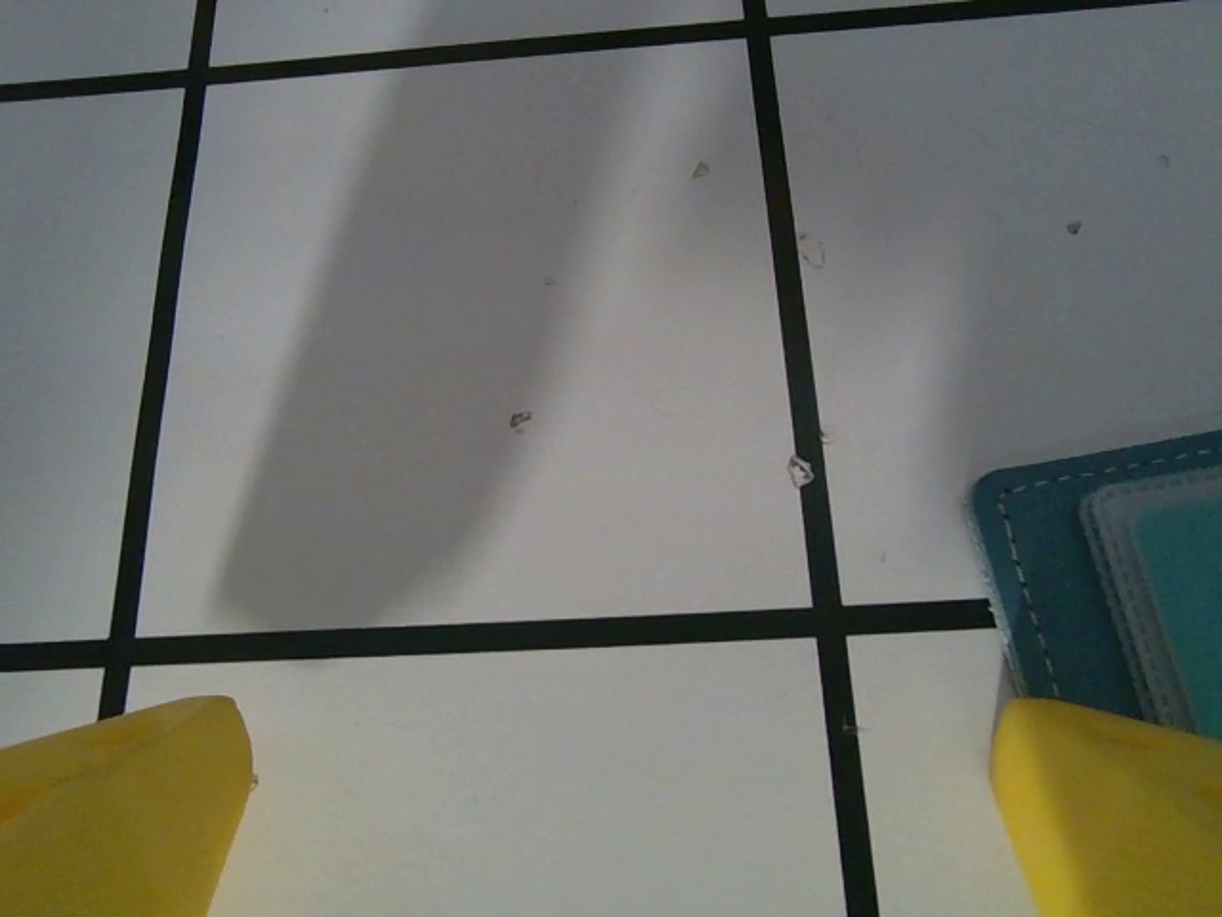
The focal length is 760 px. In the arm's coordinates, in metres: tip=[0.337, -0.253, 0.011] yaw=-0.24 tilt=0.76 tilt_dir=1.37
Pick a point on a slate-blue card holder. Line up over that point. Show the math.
Slate-blue card holder: pixel (1039, 572)
Where the gripper would land: (619, 735)
Offset right in the picture ~ 0.056 m
Offset up in the picture ~ 0.021 m
Picture right, in the arm's axes = (cos(yaw), sin(yaw)) = (cos(-0.24), sin(-0.24)) = (0.971, -0.238)
Picture up, in the arm's axes = (-sin(yaw), cos(yaw)) = (0.238, 0.971)
Move = offset right * picture right + offset up * picture up = 0.056 * (0.971, -0.238) + 0.021 * (0.238, 0.971) = (0.059, 0.007) m
Goal = tip + move = (0.337, -0.253) + (0.059, 0.007) = (0.396, -0.246) m
Distance to move = sqrt(0.059**2 + 0.007**2) = 0.059 m
Lined up before the move (within 0.02 m)? 0.059 >= 0.02, so no
